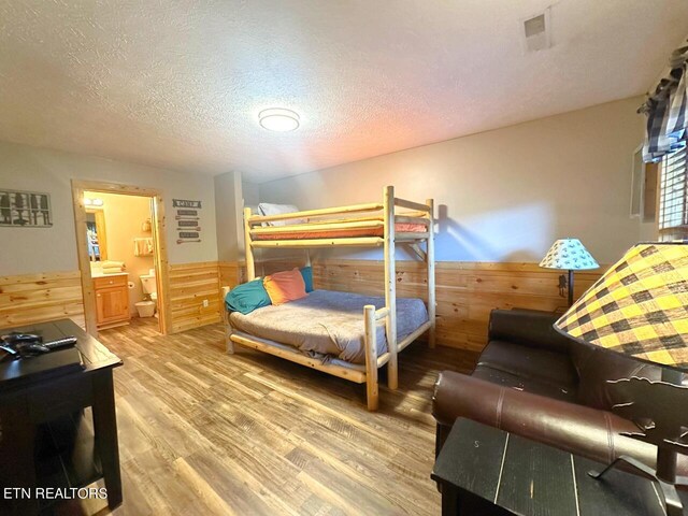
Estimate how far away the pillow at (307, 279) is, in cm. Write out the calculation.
Endpoints: (305, 266), (311, 291)
Real span ~ 37.2 cm
Span in the image = sqrt((311 - 305)**2 + (291 - 266)**2) = 26 px
Focal length ~ 280 px
Distance = focal length * real span / span in the image = 280 * 37.2 / 26 = 400.6 cm
